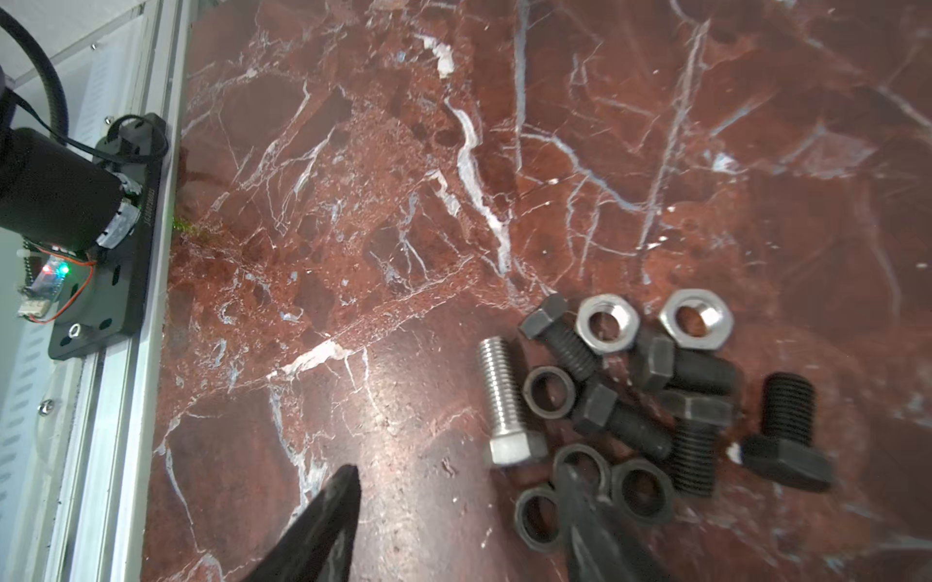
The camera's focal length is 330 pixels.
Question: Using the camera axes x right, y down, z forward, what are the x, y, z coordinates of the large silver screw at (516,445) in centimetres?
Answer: (2.3, 5.4, 12.4)

